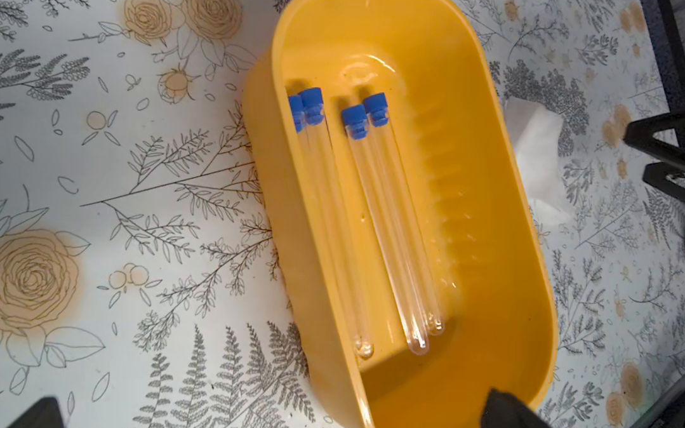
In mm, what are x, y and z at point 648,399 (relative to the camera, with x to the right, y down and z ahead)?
(296, 169, 505)

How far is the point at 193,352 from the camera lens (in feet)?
0.723

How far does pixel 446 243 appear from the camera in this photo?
338 mm

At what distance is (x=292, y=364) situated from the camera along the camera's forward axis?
0.841 feet

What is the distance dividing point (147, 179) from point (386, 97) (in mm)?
184

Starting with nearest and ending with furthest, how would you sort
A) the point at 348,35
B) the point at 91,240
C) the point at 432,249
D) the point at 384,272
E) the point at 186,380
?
the point at 91,240
the point at 186,380
the point at 348,35
the point at 384,272
the point at 432,249

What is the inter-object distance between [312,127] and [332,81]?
42mm

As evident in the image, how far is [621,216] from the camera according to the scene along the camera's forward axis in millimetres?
521

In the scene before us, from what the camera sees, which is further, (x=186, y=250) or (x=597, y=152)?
(x=597, y=152)

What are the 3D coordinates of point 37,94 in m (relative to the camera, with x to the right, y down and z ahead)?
(-0.147, -0.053, 0.181)

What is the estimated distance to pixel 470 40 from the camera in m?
0.285

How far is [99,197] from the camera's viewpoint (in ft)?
0.644

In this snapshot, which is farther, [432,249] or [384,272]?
[432,249]

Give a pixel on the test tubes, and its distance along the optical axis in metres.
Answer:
[393,221], 0.303 metres

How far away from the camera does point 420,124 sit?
0.329m

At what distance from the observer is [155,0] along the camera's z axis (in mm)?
220

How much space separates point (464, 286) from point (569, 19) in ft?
1.125

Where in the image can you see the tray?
(271, 187)

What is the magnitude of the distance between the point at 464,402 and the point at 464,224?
0.358 feet
